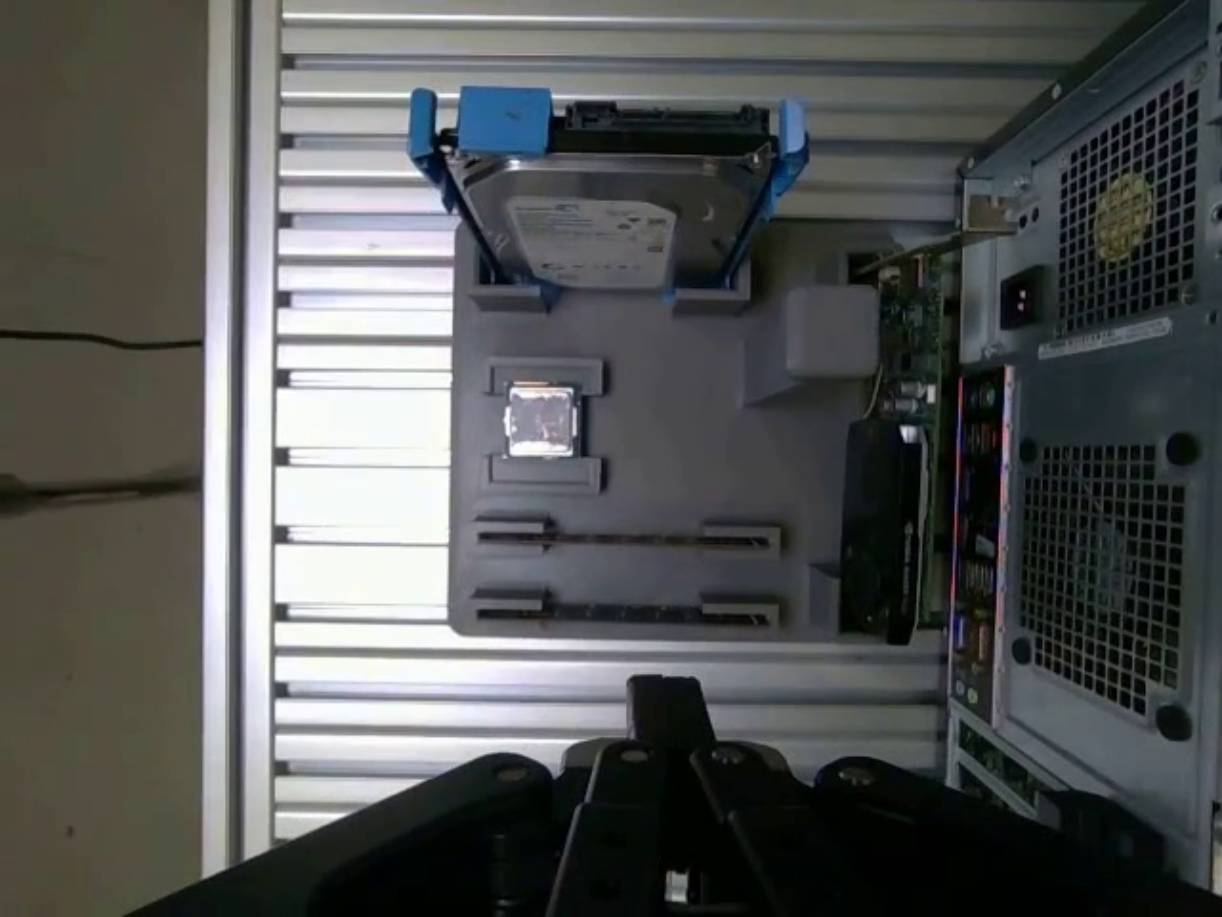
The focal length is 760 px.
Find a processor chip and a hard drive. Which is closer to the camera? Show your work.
Processor chip: at (541, 421), depth: about 35.7 cm
Hard drive: at (600, 211), depth: about 25.8 cm
Depths: 25.8 < 35.7
Closer to the camera: hard drive
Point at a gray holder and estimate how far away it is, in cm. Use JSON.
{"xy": [669, 440], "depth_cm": 36.8}
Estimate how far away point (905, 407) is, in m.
0.308
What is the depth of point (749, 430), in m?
0.369
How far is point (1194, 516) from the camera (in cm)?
21.7
